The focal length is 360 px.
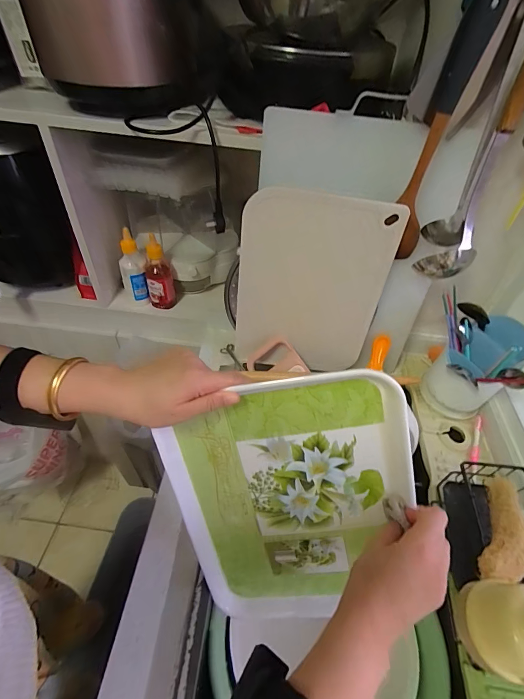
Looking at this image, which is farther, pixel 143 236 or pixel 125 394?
pixel 143 236

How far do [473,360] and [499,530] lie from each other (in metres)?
0.293

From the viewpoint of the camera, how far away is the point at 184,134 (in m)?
0.534

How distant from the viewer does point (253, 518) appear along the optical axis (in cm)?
43.5

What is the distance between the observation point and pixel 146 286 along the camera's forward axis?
0.806m

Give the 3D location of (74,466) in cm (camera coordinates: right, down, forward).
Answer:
(-63.4, 39.6, 121.0)

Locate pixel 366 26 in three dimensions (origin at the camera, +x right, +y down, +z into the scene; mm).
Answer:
(149, -462, 512)

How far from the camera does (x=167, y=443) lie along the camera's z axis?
39.8 centimetres

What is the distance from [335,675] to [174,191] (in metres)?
0.702

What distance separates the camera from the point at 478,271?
2.185 feet

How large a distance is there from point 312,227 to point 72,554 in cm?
136.7

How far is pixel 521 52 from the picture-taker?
1.333 feet

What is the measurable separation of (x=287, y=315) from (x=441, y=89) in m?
0.431

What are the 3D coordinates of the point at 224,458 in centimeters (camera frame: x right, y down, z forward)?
(-4.3, 12.5, 41.1)

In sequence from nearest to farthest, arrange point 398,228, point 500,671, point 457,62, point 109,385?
1. point 500,671
2. point 109,385
3. point 457,62
4. point 398,228

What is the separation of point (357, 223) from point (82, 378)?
17.94 inches

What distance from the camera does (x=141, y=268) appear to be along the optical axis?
77.6cm

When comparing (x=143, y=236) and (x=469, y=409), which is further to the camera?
(x=143, y=236)

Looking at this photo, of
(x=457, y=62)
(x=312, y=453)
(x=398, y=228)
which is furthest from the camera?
(x=398, y=228)

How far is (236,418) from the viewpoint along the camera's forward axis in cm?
39.4

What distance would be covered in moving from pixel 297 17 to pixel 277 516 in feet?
2.133

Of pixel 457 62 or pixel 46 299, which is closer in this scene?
pixel 457 62

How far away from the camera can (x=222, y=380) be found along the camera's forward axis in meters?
0.360
